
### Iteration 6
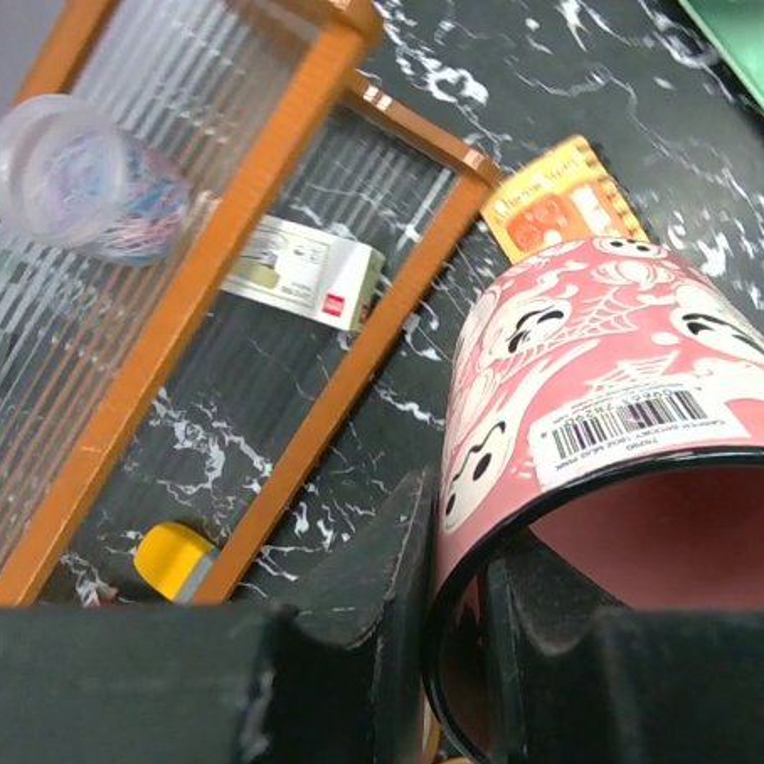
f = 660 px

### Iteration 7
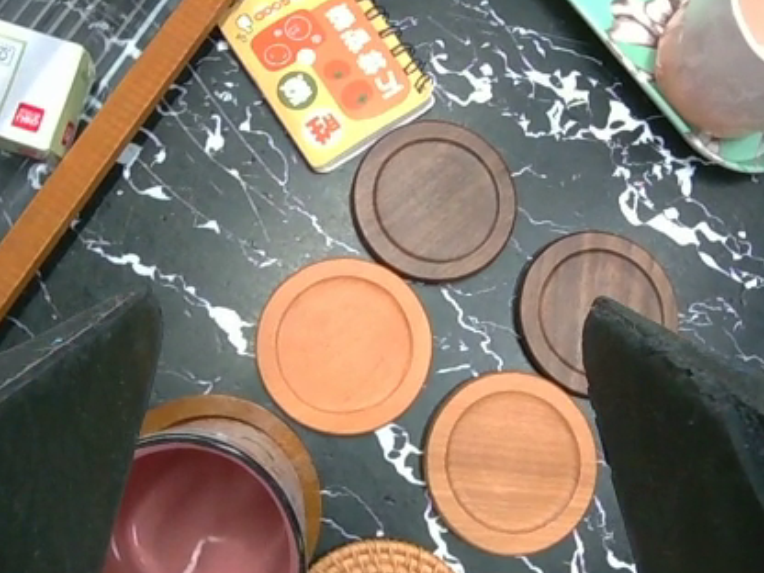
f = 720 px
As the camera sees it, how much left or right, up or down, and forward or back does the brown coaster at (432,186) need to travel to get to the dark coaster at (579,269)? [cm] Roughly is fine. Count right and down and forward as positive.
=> (+8, +4, +0)
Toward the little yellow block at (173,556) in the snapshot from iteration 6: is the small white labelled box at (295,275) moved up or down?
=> down
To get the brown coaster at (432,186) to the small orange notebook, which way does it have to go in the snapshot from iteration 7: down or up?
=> up
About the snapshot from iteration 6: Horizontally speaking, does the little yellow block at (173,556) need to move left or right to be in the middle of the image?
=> right
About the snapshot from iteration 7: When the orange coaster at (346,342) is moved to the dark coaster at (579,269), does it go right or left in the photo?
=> right
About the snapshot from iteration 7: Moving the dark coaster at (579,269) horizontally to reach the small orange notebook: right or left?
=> left
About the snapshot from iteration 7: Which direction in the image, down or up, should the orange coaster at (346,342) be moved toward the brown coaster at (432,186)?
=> up
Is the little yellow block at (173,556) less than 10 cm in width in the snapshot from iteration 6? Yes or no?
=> Yes
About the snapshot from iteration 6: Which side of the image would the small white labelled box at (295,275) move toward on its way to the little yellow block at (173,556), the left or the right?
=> left
